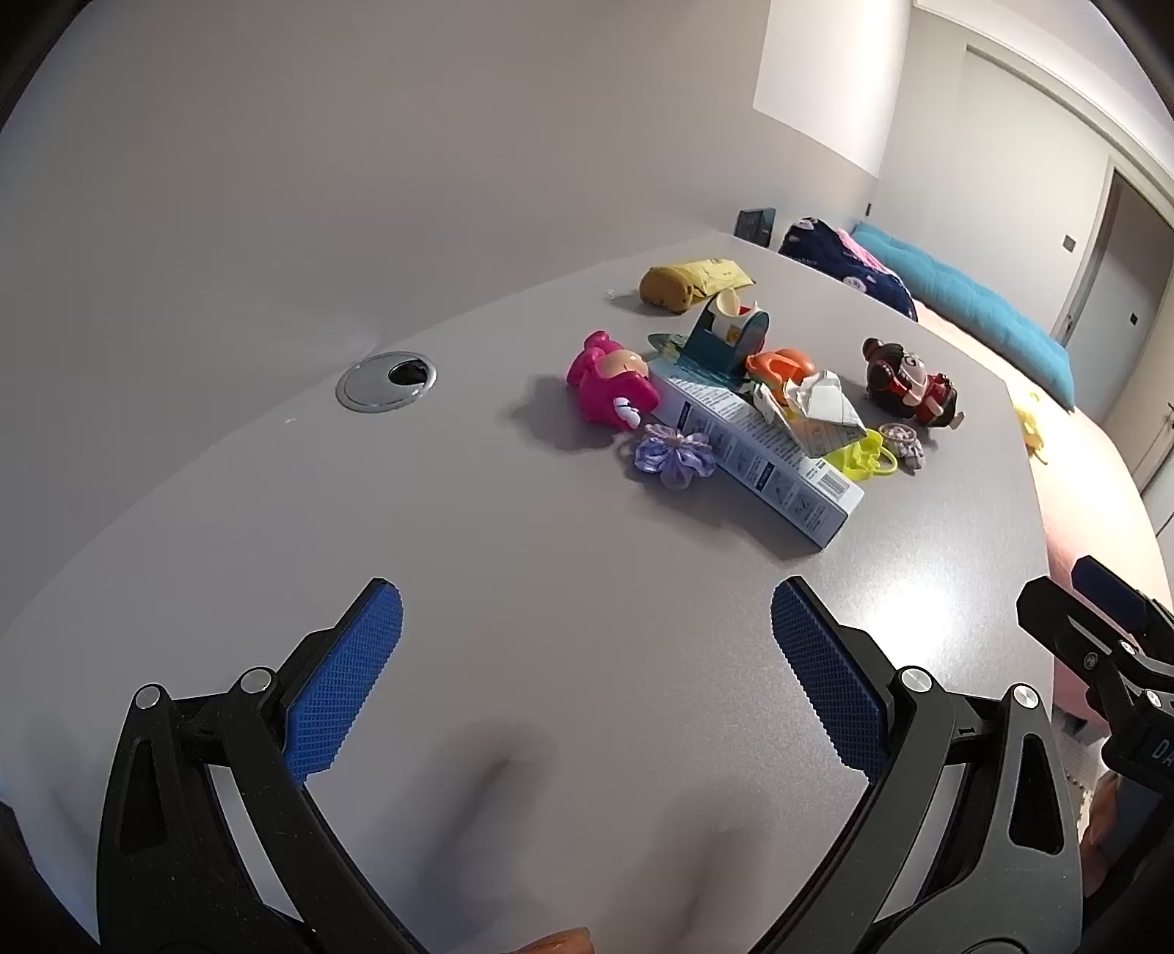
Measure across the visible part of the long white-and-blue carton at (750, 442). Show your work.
True size ≈ 3.9 cm
Opposite edges: (726, 472), (773, 415)
Apparent size = √((773 - 726)² + (472 - 415)²) = 74 px
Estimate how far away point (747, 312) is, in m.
0.276
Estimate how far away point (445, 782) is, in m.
0.120
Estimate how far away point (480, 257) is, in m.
0.318
